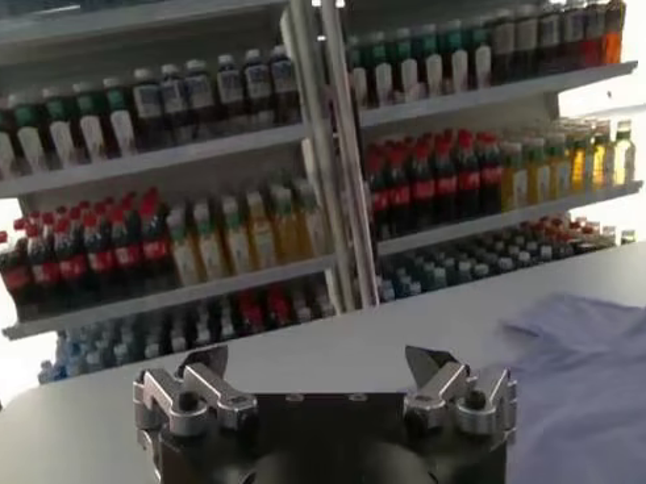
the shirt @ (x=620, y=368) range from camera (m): 0.47
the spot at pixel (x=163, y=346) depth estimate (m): 1.19
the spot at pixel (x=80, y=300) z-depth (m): 1.09
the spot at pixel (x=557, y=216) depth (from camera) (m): 1.52
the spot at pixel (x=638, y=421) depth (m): 0.40
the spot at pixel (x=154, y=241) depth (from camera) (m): 1.10
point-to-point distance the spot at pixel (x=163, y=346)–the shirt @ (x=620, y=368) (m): 1.06
